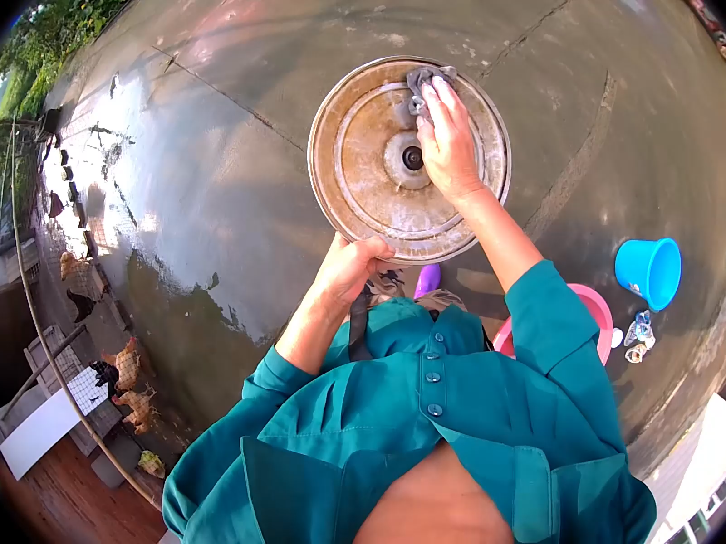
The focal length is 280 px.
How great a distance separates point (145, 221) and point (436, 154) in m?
1.803

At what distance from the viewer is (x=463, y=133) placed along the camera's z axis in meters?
0.266

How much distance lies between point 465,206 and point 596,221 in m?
1.250

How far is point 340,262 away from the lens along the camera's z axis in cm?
29.5

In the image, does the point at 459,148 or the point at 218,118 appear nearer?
the point at 459,148

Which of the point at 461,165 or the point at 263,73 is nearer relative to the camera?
the point at 461,165

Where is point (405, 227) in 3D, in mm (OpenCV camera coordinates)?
(54, -57, 349)

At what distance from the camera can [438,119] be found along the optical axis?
26.6cm

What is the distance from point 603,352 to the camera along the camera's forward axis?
91.3cm

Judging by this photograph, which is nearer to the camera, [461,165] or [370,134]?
[461,165]

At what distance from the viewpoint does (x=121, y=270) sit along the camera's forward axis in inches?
56.14

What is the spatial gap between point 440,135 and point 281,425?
32.3 centimetres

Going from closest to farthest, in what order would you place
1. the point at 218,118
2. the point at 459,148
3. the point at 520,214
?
the point at 459,148 → the point at 520,214 → the point at 218,118

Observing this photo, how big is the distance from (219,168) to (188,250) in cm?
48.4

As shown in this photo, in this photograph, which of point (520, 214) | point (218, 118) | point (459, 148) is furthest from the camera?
point (218, 118)

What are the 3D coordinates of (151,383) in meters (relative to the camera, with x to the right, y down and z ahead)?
(-1.743, 0.925, 1.672)

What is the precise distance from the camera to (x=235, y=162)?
1.213 meters

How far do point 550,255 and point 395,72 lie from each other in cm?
117.6

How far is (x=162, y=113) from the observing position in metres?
1.215

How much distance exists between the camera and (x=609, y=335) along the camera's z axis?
0.894 metres

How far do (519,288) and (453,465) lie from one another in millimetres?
202

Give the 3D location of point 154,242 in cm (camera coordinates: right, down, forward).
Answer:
(-127.4, -17.3, 134.6)

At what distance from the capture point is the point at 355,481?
0.125 m
